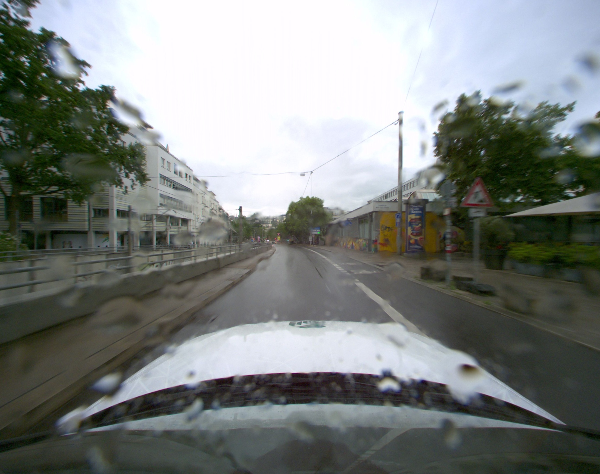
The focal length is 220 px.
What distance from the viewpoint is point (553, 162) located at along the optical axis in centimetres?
1315

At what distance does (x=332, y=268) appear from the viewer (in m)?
11.1

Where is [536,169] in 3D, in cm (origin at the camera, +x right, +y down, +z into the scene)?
(1387, -392, 1342)

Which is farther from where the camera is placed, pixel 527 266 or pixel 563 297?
pixel 527 266

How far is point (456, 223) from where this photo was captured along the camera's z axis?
20371mm

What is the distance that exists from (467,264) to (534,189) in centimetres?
679

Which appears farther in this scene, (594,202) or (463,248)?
(463,248)

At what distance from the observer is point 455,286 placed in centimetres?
642

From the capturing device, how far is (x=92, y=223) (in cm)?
2951

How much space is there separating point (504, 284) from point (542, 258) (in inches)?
114

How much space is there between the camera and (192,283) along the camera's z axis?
284 inches

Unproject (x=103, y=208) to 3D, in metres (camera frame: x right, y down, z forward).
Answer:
(-26.49, -3.52, 29.57)

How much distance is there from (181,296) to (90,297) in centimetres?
170

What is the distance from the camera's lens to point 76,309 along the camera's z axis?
12.6 feet

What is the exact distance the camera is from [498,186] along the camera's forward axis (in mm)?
14524

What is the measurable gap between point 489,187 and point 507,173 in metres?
4.25

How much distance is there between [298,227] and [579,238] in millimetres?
44824

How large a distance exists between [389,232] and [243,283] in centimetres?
1590

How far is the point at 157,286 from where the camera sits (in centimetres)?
595

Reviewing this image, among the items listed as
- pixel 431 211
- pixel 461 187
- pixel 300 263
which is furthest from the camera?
pixel 431 211

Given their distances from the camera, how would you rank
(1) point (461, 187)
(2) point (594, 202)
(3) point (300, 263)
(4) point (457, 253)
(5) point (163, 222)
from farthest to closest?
(5) point (163, 222) → (4) point (457, 253) → (1) point (461, 187) → (3) point (300, 263) → (2) point (594, 202)

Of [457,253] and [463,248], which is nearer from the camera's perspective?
[457,253]

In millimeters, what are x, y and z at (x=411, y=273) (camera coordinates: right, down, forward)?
(4298, 1483, 8973)
